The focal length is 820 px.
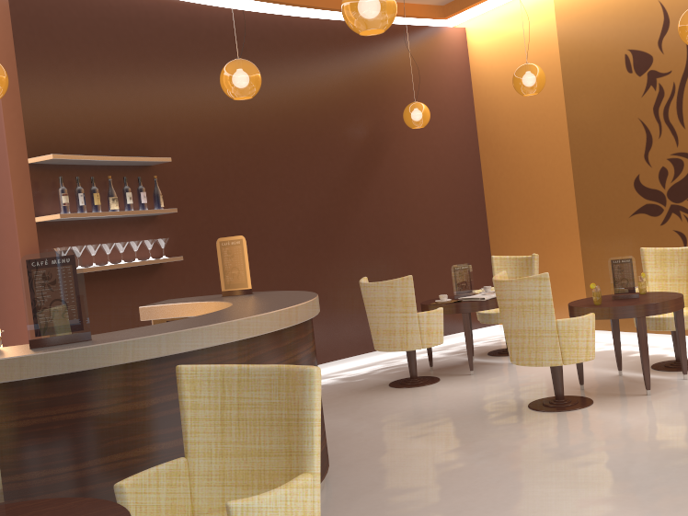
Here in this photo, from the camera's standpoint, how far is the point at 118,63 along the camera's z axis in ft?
23.3

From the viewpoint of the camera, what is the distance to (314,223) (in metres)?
8.69

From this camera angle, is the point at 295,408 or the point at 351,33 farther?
the point at 351,33

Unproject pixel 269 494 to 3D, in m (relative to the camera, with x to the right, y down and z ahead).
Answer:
(-0.23, 0.73, 2.55)

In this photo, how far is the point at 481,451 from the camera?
5070 millimetres

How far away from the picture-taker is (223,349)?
3.88 metres

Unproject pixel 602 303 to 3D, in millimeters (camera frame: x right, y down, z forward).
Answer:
(1995, 355, 6205)

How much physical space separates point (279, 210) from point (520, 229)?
2970mm

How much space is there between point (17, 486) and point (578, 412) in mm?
3753

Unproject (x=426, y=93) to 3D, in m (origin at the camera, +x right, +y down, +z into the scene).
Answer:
(0.98, -1.96, 9.64)

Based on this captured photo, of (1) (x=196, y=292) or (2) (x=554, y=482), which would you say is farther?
(1) (x=196, y=292)

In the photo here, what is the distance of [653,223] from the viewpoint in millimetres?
7851

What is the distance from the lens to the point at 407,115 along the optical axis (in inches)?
345

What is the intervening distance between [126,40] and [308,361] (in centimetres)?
401

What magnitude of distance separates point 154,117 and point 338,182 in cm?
228

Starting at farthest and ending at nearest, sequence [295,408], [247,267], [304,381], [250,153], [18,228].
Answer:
[250,153] → [18,228] → [247,267] → [295,408] → [304,381]

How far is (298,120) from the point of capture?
28.3 feet

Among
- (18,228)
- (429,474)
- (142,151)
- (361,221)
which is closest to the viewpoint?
(429,474)

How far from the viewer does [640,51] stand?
25.4 feet

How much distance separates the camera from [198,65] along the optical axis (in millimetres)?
7817

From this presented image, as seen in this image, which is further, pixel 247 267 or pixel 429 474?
pixel 247 267

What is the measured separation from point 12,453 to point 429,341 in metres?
4.33

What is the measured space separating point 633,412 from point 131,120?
4747 mm
